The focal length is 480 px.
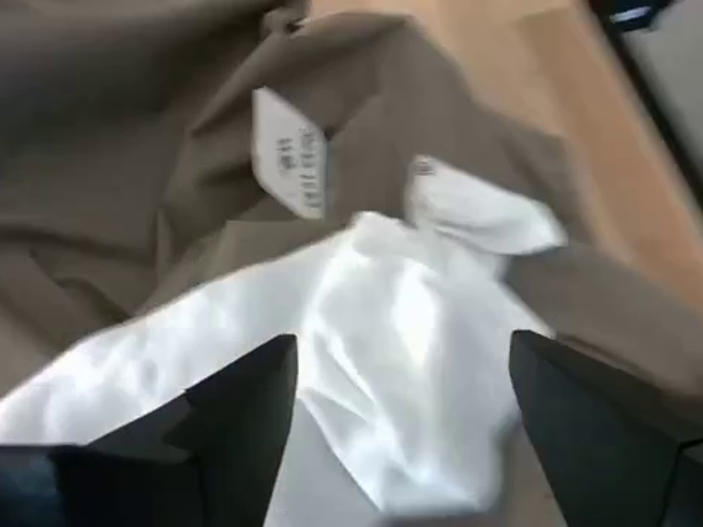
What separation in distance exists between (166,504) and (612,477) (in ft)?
0.206

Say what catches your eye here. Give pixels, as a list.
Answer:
- white garment (387,337)

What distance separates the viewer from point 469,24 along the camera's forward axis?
30.5 cm

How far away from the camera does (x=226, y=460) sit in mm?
64

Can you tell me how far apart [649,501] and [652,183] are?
258mm

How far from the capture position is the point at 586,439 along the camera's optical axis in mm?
76

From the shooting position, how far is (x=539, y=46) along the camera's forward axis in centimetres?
29.9

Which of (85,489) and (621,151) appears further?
(621,151)

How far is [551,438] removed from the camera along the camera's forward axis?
0.282ft

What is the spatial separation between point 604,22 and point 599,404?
1.037 feet

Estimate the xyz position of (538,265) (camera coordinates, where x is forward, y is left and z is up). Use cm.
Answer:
(21.5, -8.6, -0.1)

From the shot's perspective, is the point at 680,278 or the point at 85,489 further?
the point at 680,278

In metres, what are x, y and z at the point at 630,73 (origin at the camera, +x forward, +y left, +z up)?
(0.290, -0.174, 0.118)

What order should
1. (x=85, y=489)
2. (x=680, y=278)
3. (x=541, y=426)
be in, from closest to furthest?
(x=85, y=489), (x=541, y=426), (x=680, y=278)

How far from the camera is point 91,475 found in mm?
38

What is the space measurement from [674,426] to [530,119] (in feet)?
0.839

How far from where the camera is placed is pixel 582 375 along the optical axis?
7.8 centimetres

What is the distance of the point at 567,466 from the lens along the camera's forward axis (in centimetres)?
8.1
